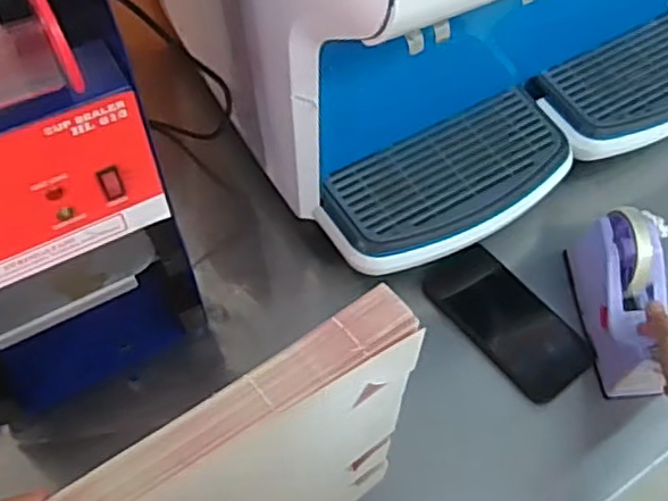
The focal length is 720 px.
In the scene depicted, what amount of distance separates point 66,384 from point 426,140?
1.361ft

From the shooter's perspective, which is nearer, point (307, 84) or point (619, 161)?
point (307, 84)

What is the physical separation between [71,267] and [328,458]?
24.5 cm

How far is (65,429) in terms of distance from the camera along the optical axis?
683 mm

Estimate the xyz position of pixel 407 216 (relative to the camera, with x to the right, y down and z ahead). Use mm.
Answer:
(69, -32, 673)

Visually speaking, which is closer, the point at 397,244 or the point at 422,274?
the point at 397,244

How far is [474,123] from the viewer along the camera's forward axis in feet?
2.399

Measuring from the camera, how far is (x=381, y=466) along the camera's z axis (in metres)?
0.533

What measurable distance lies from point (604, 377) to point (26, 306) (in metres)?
0.507

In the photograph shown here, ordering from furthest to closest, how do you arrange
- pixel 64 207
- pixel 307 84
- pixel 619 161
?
pixel 619 161, pixel 307 84, pixel 64 207

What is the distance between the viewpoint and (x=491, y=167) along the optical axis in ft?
2.313

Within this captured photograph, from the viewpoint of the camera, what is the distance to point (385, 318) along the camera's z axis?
1.068ft

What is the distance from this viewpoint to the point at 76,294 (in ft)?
1.850

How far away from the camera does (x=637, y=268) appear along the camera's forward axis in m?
0.637

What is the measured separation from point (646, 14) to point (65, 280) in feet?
2.174

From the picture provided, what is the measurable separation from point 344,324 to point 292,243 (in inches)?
19.25

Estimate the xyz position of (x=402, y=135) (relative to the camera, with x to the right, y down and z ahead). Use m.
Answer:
(0.069, -0.115, 0.720)

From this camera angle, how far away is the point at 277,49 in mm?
513

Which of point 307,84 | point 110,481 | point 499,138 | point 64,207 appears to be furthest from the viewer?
point 499,138

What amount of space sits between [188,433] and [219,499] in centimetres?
24.8

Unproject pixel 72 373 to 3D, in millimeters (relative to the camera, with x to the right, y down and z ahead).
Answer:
(-239, 112, 662)

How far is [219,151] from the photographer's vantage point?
0.817m
